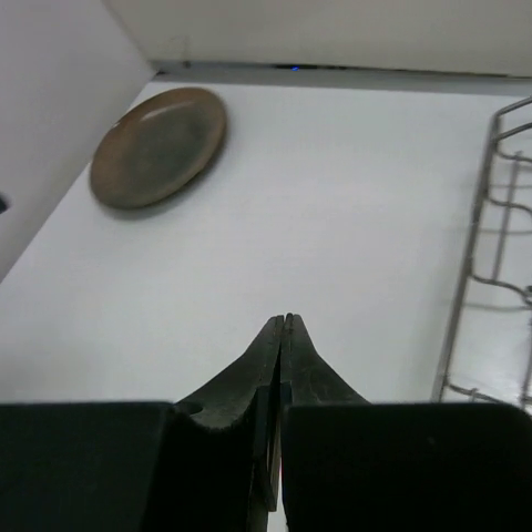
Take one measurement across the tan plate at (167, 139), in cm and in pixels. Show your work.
Actual size ≈ 23.9 cm
Edges: (96, 196), (218, 98)
Size in the image = √((218 - 96)² + (196 - 98)²) = 156 px
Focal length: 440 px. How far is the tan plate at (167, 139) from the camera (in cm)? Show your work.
Depth = focal length · actual size / size in the image = 440 · 23.9 / 156 = 67.4 cm
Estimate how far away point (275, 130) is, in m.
0.63
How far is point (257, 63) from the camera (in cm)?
72.2
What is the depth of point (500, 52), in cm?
53.4
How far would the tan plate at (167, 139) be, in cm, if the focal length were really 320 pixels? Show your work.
Depth = focal length · actual size / size in the image = 320 · 23.9 / 156 = 49.0 cm
